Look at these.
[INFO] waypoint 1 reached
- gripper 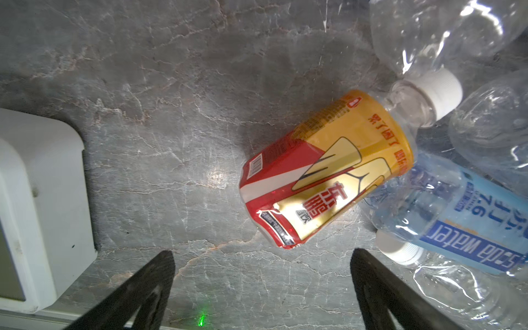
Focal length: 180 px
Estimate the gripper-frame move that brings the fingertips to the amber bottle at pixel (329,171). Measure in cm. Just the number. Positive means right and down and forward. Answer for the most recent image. [3.7, -3.5, 2.6]
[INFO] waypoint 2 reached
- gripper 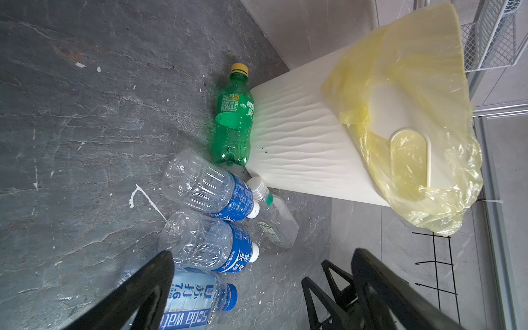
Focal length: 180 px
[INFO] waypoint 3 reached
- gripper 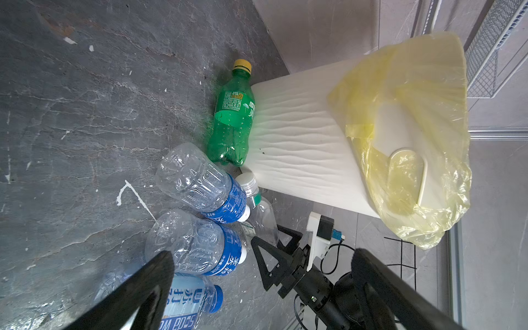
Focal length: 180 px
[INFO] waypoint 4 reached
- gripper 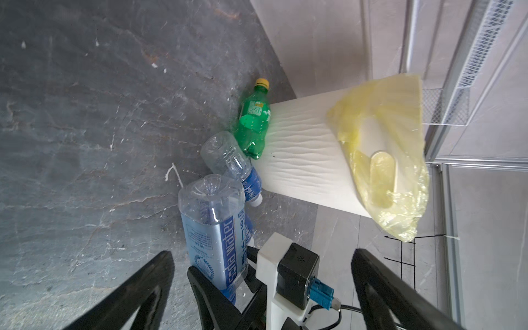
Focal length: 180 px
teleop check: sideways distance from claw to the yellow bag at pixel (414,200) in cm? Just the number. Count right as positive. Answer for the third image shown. 16.5
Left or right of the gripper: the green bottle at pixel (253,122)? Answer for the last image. left
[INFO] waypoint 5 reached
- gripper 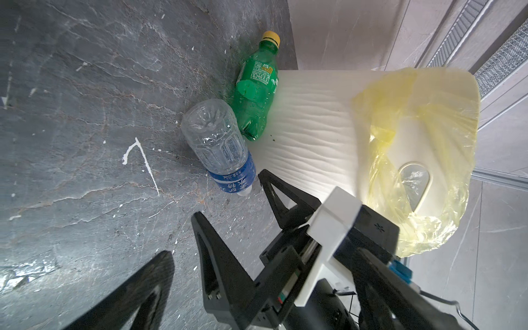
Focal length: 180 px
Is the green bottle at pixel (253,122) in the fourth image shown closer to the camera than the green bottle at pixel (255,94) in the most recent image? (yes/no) No.
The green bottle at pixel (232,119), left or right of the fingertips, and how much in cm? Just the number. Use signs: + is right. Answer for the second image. -4.3
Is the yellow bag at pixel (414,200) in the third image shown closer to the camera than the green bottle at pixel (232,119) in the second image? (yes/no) Yes.
